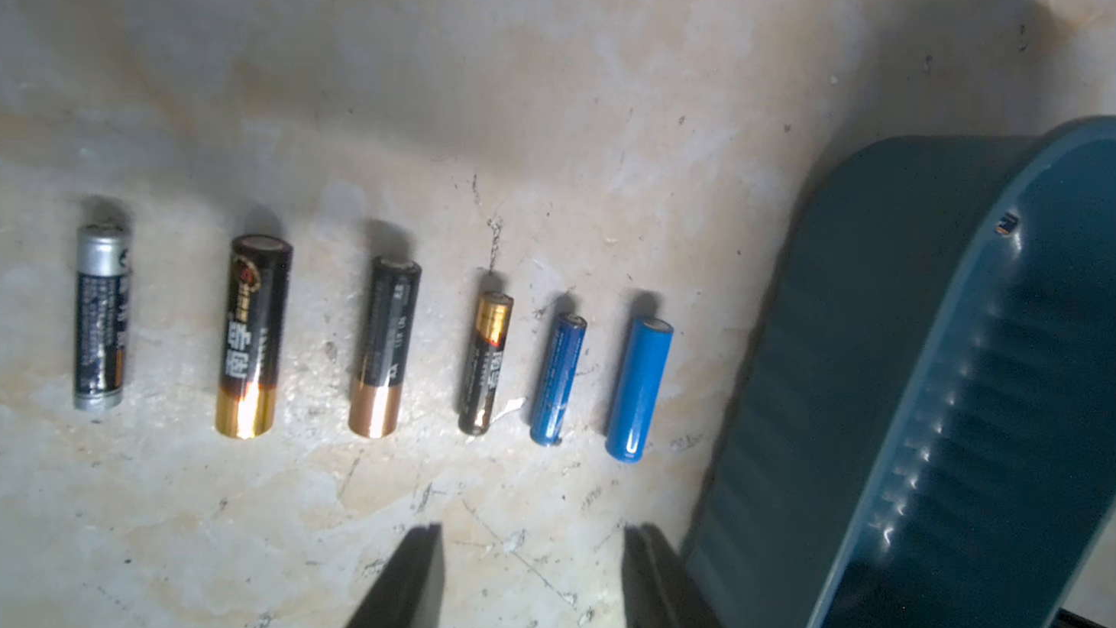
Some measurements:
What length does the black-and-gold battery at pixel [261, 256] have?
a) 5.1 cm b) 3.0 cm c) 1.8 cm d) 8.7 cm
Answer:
a)
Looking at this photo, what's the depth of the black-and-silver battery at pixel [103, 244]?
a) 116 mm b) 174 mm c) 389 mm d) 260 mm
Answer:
a)
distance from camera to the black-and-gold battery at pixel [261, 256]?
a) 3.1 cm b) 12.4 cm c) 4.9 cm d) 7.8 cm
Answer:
b)
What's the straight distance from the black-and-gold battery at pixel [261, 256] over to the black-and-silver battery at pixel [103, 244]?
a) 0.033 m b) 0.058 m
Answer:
a)
